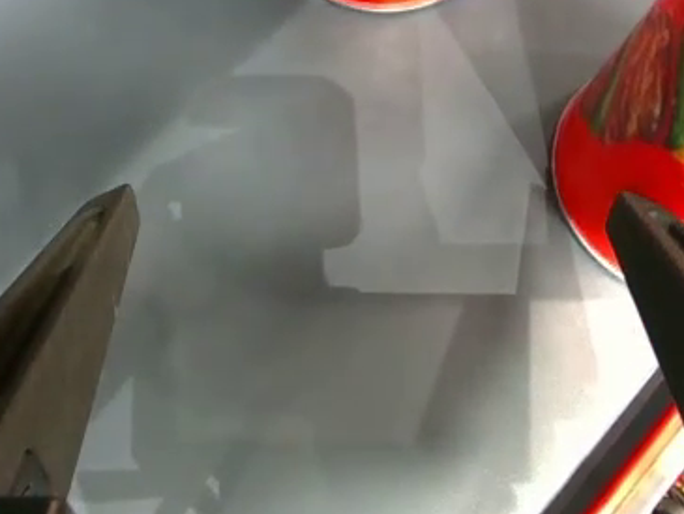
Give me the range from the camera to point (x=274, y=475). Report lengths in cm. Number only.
14.6
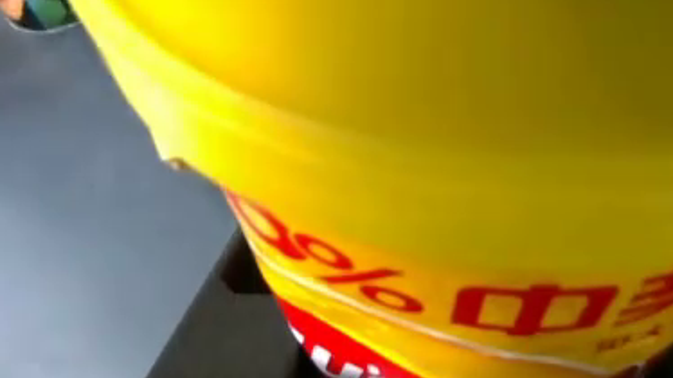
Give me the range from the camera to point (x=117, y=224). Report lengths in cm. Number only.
30.7
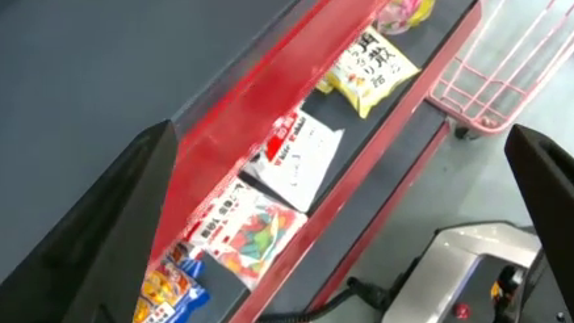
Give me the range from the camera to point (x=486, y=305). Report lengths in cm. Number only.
84.1
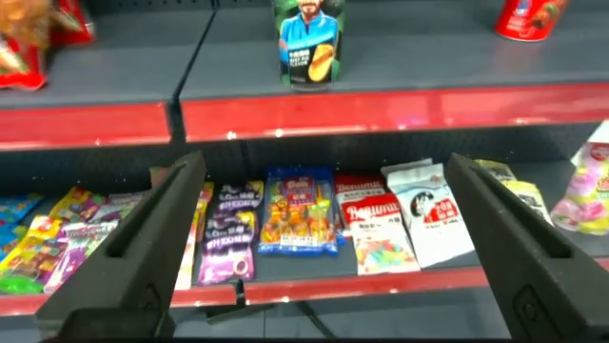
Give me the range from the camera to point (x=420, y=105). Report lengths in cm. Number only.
32.2
